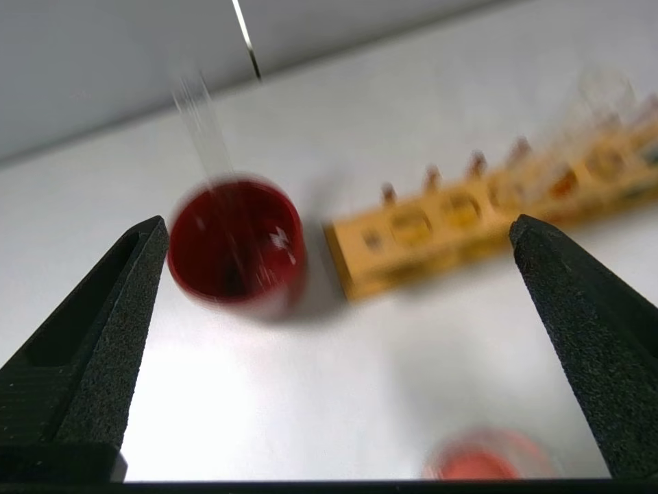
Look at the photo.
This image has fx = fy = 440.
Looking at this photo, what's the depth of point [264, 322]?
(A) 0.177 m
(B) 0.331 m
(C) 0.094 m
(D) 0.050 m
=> B
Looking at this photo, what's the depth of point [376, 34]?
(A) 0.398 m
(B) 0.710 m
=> A
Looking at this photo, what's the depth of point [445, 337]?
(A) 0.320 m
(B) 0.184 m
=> A
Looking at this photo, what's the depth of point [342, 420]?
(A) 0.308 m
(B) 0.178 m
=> A
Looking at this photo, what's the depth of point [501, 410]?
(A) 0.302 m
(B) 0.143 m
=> A
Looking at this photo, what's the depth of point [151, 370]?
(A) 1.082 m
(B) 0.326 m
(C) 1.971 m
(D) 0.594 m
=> B
